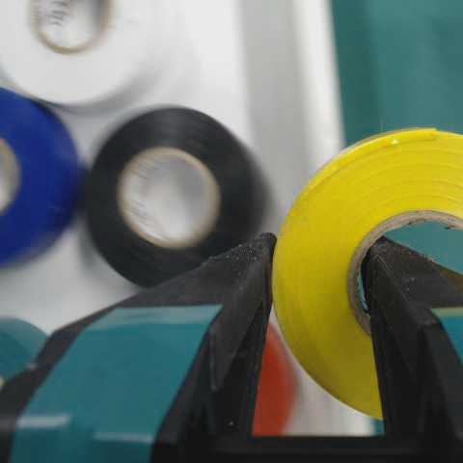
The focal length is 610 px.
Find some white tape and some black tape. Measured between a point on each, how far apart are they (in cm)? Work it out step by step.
White tape: at (78, 53), depth ≈ 24.3 cm
Black tape: at (145, 262), depth ≈ 23.5 cm
Difference in the image plane ≈ 8.7 cm
Depth difference = 24.3 - 23.5 = 0.8 cm
Distance = sqrt(difference in the image plane^2 + depth difference^2) = sqrt(8.7^2 + 0.8^2) = 8.7 cm
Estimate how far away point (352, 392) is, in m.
0.136
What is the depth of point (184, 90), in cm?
25.7
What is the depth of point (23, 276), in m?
0.263
